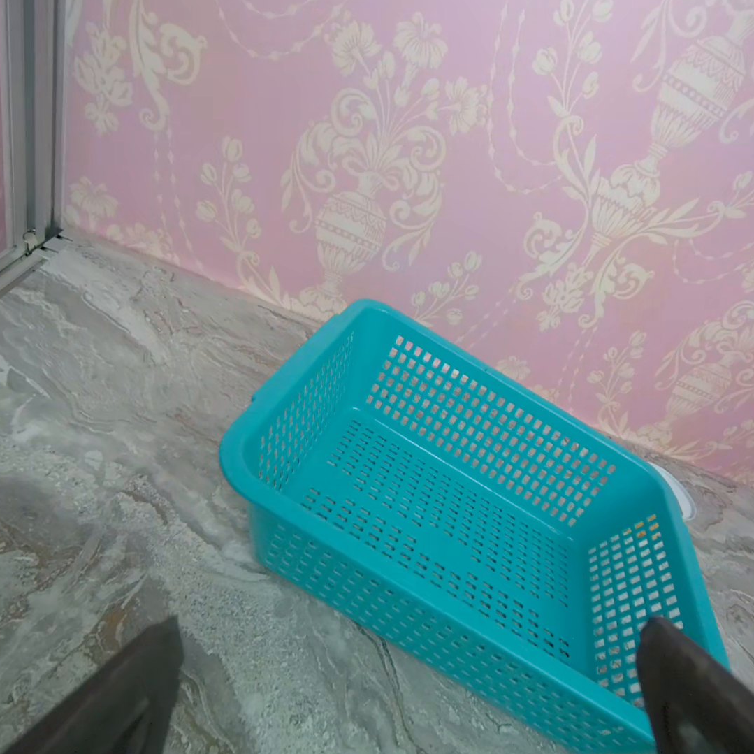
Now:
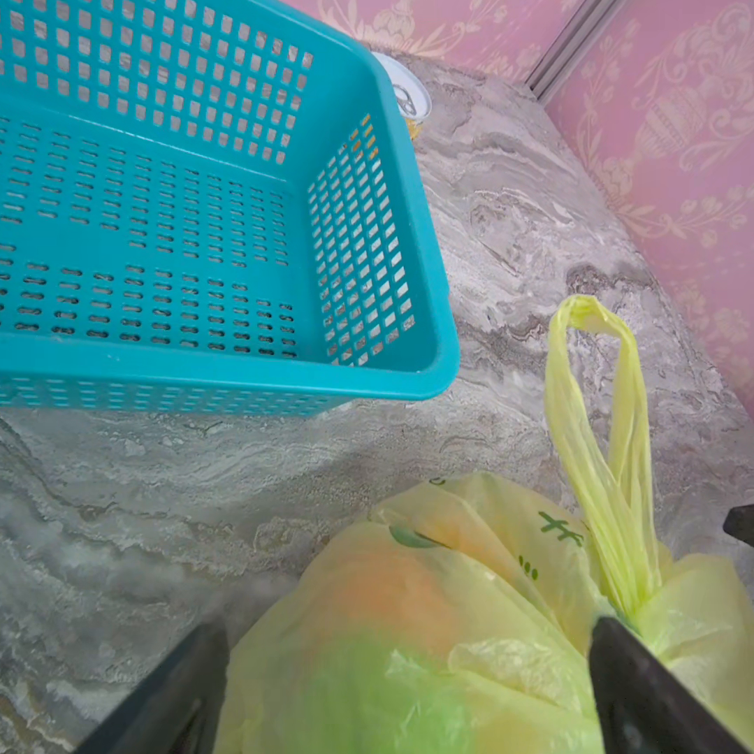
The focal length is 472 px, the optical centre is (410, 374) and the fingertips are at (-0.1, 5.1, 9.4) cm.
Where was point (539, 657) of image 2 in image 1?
out of view
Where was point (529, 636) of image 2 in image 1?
out of view
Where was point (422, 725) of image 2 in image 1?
out of view
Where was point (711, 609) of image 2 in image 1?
out of view
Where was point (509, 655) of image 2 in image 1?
out of view
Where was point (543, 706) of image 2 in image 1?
out of view
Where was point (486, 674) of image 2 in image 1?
out of view
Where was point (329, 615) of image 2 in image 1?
out of view
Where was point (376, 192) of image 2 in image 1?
[660, 576]
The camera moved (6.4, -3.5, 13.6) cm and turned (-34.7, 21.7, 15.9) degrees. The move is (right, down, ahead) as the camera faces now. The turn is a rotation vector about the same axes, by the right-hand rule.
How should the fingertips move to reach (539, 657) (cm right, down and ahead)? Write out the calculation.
In image 1: out of view, so can't triangulate
Depth by eye ≈ 15.8 cm
Right of the camera ≈ 4.4 cm
Down from the camera ≈ 8.9 cm
From the fingertips = (right, down, depth) − fingertips = (4.4, 8.9, 15.8) − (-0.1, 5.1, 9.4) = (4.5, 3.8, 6.4) cm
Between the fingers? no
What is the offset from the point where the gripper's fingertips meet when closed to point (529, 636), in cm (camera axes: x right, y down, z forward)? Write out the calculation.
In image 1: out of view, so can't triangulate
Depth by eye ≈ 16.2 cm
Right of the camera ≈ 4.1 cm
Down from the camera ≈ 8.4 cm
From the fingertips = (right, down, depth) − fingertips = (4.1, 8.4, 16.2) − (-0.1, 5.1, 9.4) = (4.2, 3.3, 6.8) cm
Between the fingers? no
